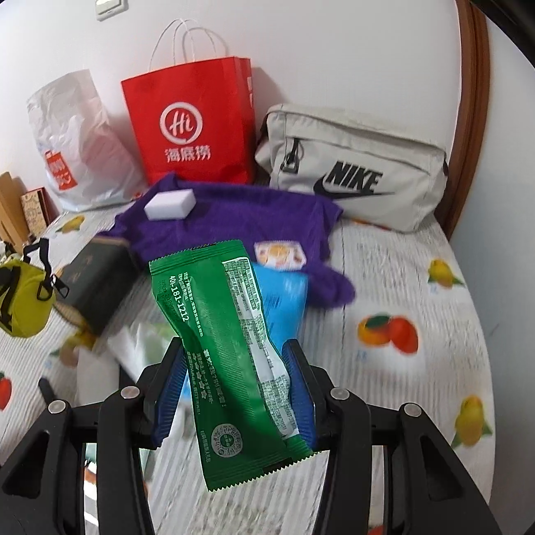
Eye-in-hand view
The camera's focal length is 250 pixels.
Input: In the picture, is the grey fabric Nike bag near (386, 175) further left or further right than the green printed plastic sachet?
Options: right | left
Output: right
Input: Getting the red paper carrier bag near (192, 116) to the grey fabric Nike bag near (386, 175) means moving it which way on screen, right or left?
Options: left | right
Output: right
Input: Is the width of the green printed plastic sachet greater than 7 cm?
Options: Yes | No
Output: No
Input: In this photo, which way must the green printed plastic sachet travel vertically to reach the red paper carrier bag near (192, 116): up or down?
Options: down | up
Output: up
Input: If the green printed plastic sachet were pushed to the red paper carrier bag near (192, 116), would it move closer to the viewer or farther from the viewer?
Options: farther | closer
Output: farther
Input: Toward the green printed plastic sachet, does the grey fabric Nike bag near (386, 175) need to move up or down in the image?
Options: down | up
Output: down
